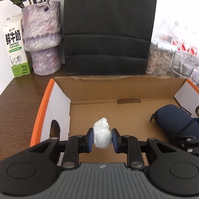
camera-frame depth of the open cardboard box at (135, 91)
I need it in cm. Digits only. 25.5
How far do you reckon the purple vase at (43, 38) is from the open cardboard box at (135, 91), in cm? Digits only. 28.8
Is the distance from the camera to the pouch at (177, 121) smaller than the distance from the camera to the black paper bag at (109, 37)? yes
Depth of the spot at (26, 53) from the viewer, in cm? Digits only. 32.4
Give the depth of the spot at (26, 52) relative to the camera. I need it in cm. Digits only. 32.8
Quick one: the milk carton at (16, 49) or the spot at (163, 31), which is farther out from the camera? spot at (163, 31)
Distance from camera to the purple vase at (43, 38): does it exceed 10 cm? yes
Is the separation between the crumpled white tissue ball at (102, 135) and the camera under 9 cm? no
